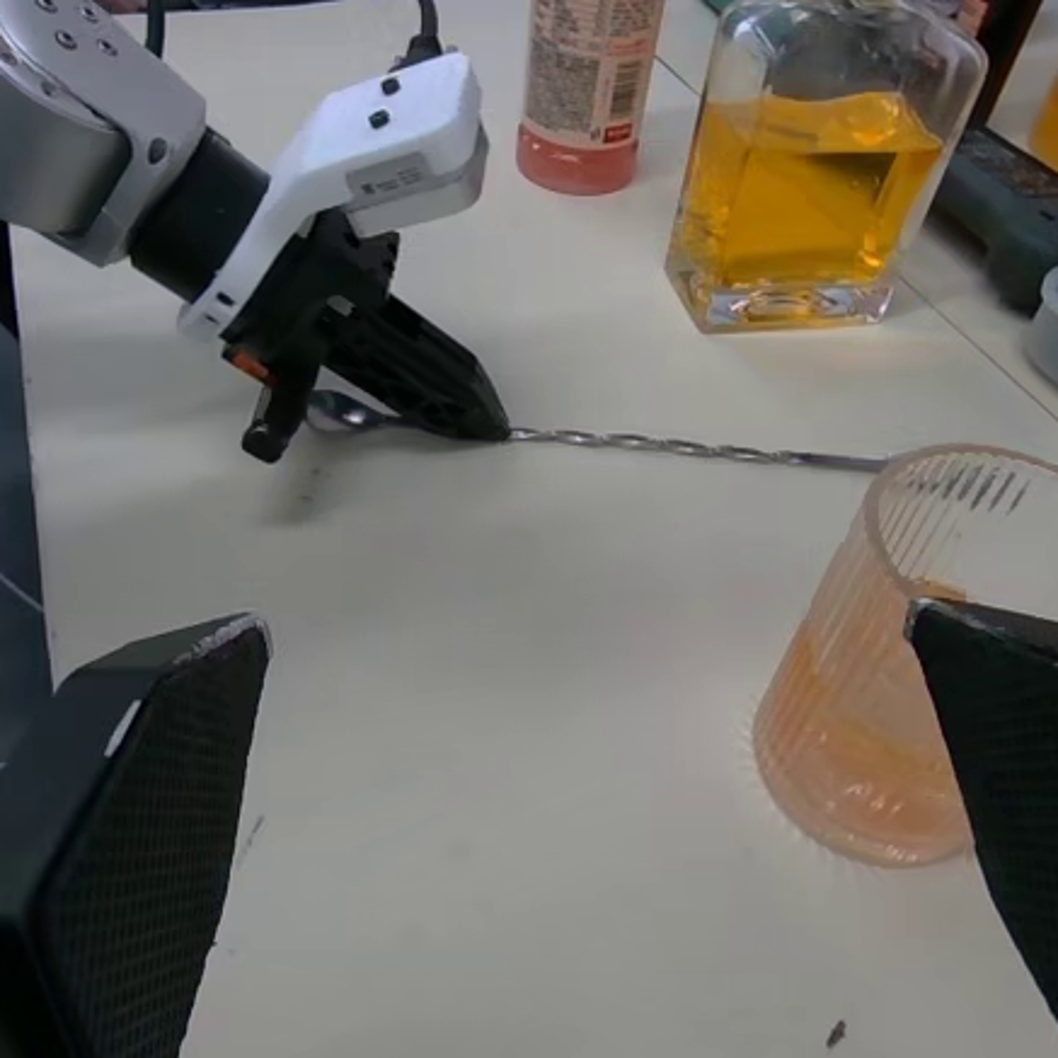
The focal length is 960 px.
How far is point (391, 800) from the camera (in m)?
0.254
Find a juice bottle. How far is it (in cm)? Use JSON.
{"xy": [589, 47], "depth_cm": 42.2}
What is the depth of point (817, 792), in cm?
24.7
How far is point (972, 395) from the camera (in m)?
0.398
